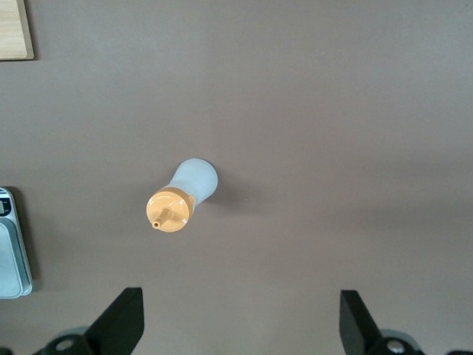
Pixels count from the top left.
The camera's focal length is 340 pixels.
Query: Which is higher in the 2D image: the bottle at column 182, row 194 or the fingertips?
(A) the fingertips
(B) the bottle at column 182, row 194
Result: (B) the bottle at column 182, row 194
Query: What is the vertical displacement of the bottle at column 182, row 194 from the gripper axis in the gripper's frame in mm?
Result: Up by 7 mm
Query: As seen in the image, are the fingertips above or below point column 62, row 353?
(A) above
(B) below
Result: (A) above
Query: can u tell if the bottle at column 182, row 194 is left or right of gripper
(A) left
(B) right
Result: (A) left
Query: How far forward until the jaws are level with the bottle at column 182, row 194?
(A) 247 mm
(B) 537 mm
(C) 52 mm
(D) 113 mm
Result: (A) 247 mm
